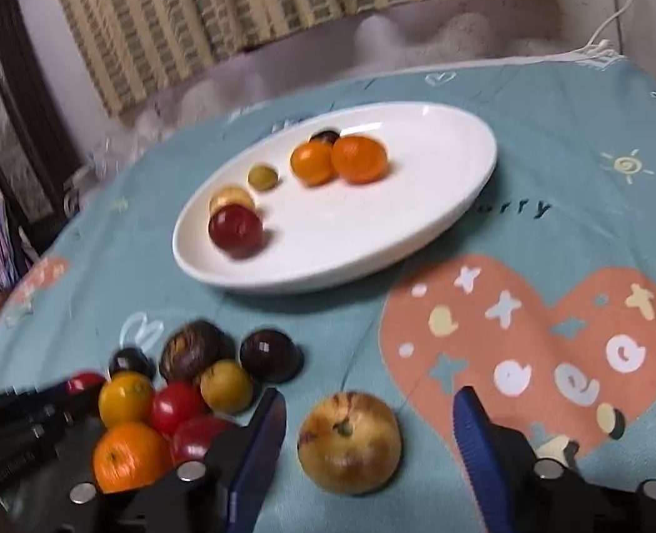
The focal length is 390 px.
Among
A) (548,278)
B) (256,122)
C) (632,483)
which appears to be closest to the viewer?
(632,483)

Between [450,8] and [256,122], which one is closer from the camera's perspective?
[256,122]

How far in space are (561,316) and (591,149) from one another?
172 mm

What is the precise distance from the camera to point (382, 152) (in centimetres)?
28.8

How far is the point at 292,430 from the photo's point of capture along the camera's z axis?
165 millimetres

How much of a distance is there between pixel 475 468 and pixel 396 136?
30.8 centimetres

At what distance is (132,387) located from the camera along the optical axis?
0.599 ft

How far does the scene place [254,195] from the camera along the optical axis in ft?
1.155

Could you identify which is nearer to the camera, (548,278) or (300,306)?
(548,278)

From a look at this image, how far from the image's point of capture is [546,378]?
0.136 metres

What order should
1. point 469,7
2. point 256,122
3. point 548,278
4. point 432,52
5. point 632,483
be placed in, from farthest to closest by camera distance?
point 432,52 > point 469,7 > point 256,122 > point 548,278 > point 632,483

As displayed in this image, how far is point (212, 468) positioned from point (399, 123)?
1.093 feet

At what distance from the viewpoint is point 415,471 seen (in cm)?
13.1

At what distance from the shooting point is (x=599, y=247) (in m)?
0.172

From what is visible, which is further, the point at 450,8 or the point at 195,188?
the point at 450,8

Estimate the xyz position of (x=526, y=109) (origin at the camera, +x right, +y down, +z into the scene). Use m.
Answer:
(0.191, -0.161, 0.321)

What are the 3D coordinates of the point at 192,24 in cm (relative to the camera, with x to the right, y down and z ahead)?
(-39.3, -67.9, 87.3)

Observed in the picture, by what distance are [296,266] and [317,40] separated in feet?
3.155

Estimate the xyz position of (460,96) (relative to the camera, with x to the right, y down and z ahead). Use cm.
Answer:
(14.7, -20.0, 39.5)

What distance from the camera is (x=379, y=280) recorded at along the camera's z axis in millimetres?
218

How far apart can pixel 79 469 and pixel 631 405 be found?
1.005 ft

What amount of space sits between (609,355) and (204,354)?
7.89 inches

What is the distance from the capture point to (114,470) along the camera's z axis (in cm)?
14.0
